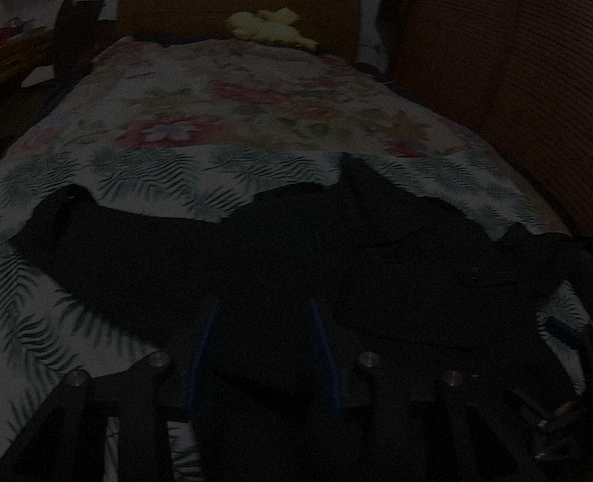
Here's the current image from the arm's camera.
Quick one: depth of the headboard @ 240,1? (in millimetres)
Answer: 1154
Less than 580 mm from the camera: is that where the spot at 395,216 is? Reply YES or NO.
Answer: YES
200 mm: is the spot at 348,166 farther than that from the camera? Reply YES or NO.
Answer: YES
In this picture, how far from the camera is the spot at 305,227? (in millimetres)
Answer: 333
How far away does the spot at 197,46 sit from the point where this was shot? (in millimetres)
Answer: 1048
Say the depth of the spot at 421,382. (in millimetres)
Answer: 74
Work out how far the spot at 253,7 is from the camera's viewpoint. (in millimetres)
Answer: 1194
